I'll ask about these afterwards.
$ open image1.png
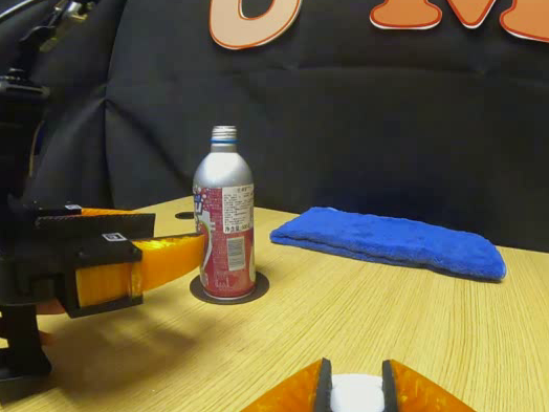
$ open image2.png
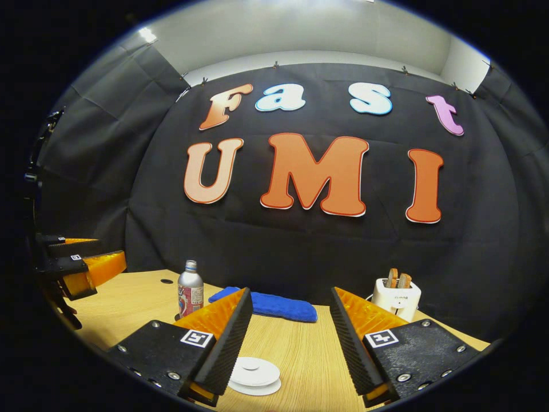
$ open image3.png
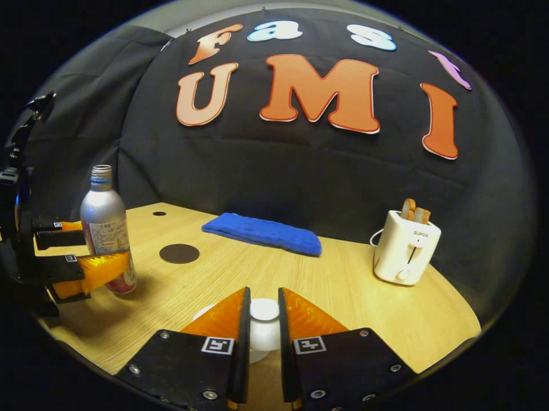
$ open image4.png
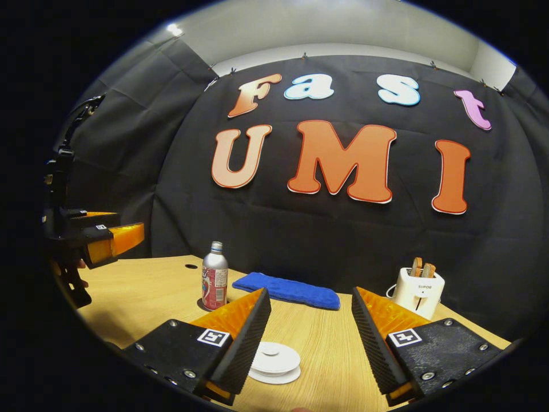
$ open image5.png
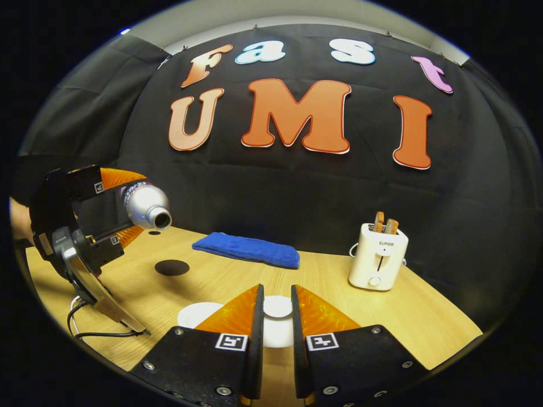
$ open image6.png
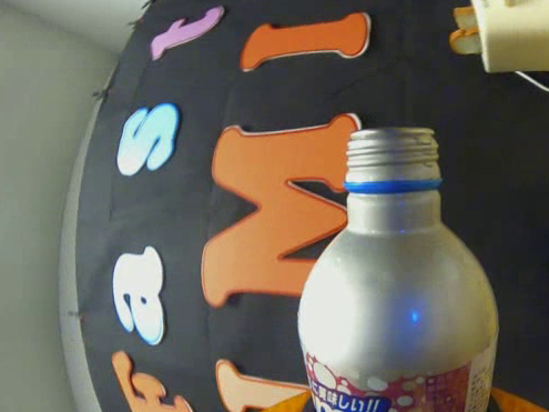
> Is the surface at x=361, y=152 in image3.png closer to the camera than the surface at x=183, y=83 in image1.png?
Yes
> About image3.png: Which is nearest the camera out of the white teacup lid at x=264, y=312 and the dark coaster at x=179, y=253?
The white teacup lid
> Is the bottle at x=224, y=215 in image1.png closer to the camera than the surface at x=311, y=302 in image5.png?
No
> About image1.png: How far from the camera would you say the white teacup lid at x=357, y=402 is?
10.7 cm
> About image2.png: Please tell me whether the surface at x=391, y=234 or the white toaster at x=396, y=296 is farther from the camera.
The surface at x=391, y=234
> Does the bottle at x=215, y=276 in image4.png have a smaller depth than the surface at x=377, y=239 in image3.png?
Yes
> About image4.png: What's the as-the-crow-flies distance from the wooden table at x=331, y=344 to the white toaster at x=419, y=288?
25.4 cm
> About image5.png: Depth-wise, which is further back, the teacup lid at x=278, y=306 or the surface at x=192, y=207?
The surface at x=192, y=207
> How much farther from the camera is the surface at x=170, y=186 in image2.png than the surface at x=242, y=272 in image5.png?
31.8 cm
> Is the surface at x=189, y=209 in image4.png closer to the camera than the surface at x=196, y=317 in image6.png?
No
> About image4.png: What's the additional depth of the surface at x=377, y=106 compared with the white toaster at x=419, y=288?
24.4 cm
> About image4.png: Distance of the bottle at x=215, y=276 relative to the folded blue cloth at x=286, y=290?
27.5 cm
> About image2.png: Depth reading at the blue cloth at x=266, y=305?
52.2 cm
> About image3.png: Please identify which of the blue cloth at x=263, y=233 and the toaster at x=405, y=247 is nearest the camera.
The toaster
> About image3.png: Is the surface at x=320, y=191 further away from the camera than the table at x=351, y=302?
Yes
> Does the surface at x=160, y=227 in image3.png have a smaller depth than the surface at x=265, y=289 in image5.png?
No
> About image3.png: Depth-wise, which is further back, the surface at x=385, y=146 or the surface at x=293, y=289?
The surface at x=385, y=146
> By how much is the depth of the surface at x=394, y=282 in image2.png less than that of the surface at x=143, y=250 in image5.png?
8.1 cm
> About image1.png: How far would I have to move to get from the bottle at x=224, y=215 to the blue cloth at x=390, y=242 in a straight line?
25.9 cm
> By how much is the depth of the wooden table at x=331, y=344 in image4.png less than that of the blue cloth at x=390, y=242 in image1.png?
19.0 cm
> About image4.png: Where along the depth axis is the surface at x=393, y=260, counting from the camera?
49.5 cm
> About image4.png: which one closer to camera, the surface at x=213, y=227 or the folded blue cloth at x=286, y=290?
The folded blue cloth at x=286, y=290
